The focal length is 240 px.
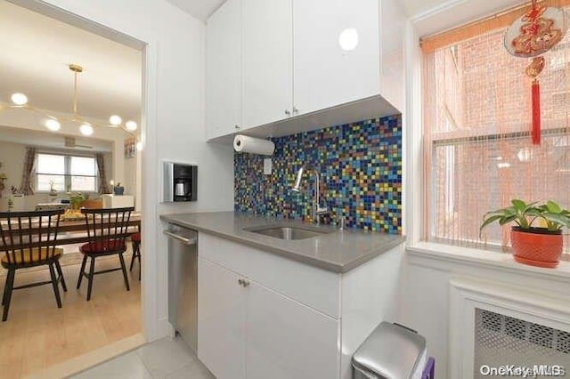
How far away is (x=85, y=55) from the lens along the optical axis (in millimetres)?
2631

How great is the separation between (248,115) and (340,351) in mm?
1308

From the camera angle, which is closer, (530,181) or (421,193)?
(530,181)

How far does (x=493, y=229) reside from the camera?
1.13 m

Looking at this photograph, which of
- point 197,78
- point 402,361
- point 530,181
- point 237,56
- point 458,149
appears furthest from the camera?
point 197,78

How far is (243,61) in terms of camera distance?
1.54 meters

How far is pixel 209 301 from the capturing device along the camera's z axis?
1.26 m

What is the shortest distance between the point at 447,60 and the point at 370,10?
0.58 meters

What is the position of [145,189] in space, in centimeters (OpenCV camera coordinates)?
(-98, 0, 168)

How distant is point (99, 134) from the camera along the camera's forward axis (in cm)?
498

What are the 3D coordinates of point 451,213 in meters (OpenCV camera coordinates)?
(0.86, 0.12, 1.23)

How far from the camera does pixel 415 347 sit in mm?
845

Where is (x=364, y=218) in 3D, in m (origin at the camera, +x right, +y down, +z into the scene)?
(0.45, 0.16, 1.34)

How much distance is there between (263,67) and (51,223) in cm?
259

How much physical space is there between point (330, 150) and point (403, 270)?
78 cm

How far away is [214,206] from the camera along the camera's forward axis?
2068 mm

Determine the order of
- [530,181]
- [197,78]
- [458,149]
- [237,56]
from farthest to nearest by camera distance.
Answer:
[197,78] → [237,56] → [458,149] → [530,181]

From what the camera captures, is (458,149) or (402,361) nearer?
(402,361)

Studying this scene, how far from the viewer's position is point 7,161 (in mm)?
6430

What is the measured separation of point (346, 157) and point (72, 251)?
4825 mm

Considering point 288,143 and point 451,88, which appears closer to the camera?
point 451,88

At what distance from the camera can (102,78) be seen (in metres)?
3.16

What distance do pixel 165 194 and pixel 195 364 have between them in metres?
1.11
